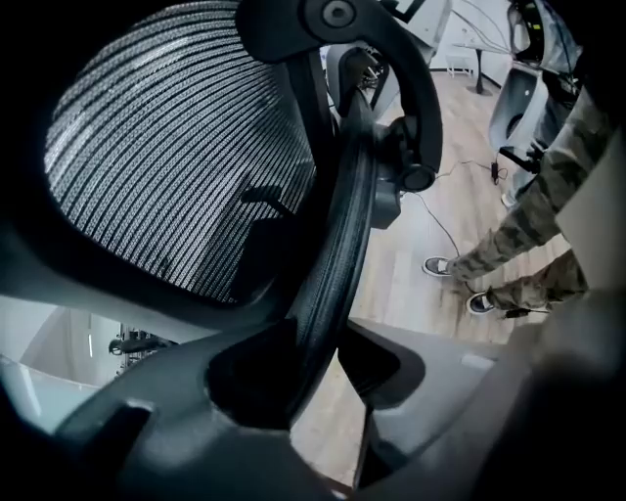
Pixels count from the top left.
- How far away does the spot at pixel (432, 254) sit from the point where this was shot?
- 729 millimeters.
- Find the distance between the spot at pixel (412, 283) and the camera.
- 742 millimeters.
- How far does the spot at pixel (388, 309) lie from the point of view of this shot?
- 756 millimeters.
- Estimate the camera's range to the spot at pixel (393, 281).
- 797 millimeters.
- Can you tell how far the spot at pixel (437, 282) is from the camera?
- 671 millimeters.
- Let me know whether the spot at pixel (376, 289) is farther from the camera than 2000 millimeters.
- No.
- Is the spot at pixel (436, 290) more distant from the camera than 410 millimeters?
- Yes.
